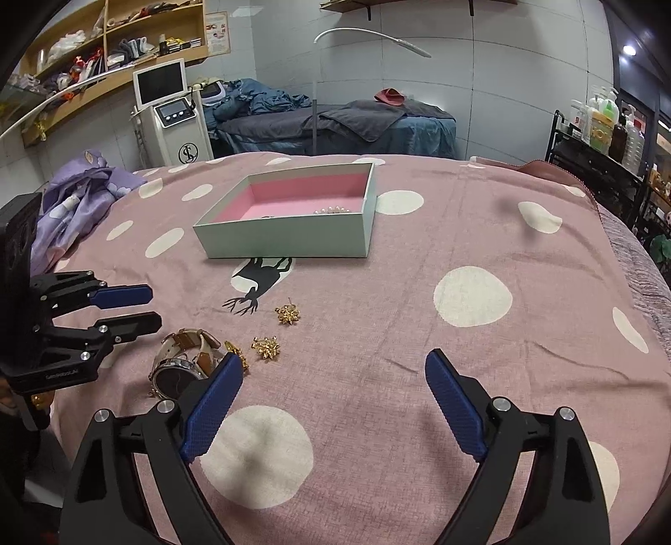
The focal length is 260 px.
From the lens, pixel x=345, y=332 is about 18 cm away.
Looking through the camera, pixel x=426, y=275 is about 21 cm away.
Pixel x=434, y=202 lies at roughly 30 cm from the camera.
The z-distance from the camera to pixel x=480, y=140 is 102 cm.
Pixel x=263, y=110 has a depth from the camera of 150 cm.
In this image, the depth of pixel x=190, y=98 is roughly 106 cm.
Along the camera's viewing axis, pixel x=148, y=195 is 49 cm out.
